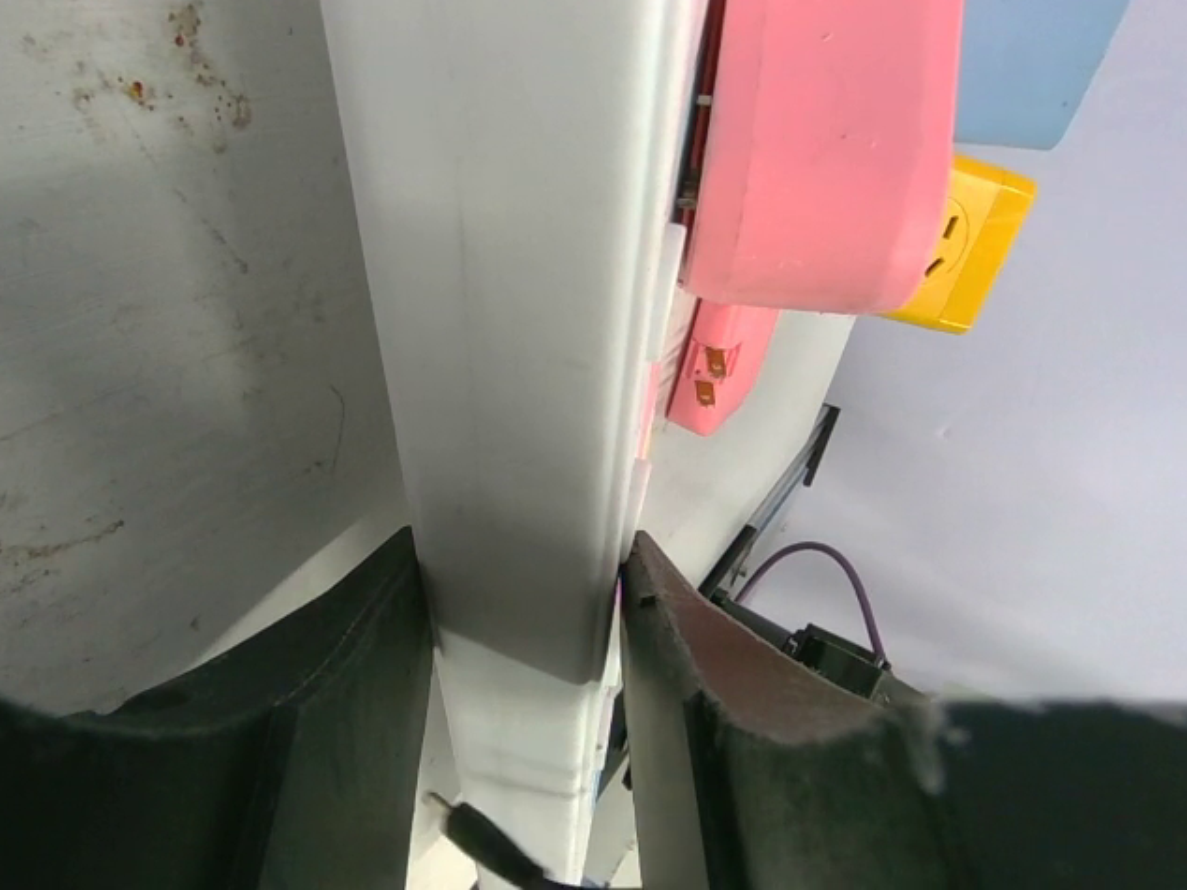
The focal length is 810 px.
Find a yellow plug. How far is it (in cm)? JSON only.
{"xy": [991, 192], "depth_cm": 28.1}
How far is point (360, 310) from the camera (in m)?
0.13
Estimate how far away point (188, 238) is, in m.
0.10
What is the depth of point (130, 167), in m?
0.09
